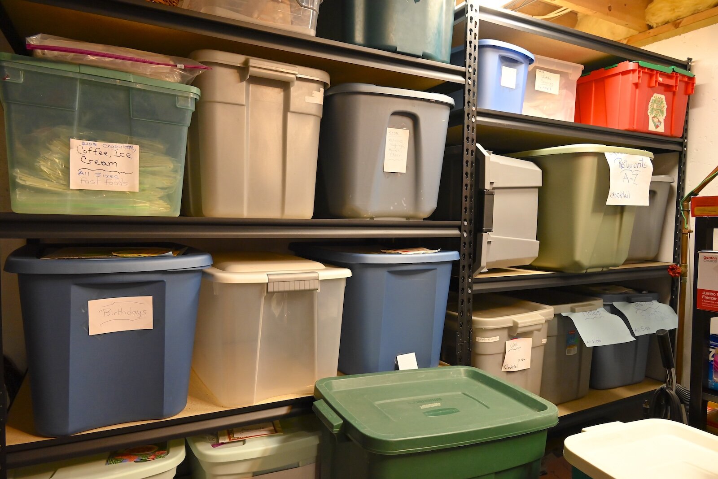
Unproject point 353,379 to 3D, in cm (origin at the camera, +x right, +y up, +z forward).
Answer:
(-2, -44, 139)

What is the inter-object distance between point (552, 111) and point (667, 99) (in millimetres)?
661

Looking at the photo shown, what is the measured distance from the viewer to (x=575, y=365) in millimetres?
2039

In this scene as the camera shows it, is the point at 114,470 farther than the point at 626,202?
No

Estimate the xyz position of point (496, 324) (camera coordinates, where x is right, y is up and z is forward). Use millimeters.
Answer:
(532, -329, 1723)

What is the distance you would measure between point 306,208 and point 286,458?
0.77 m

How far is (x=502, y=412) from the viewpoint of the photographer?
1.25 m

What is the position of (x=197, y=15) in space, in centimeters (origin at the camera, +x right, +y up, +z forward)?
(-43, 60, 118)

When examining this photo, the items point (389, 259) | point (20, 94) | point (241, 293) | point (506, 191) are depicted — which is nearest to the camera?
point (20, 94)

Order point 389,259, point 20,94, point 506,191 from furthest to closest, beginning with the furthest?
point 506,191 → point 389,259 → point 20,94

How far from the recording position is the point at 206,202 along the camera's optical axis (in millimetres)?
1278

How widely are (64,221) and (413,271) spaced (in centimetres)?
105

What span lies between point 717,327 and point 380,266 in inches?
69.7

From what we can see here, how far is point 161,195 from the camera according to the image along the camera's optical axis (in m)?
1.19

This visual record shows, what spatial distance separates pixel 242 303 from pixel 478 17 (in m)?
1.33

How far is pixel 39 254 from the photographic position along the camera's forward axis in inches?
47.5

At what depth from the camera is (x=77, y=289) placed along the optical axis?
1.08 metres

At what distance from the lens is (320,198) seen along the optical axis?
5.57ft

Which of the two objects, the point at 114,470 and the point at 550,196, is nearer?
the point at 114,470

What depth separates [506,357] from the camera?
177cm

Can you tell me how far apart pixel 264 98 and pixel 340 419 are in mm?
930

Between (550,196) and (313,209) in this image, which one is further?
(550,196)

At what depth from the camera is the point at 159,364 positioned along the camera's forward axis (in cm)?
119
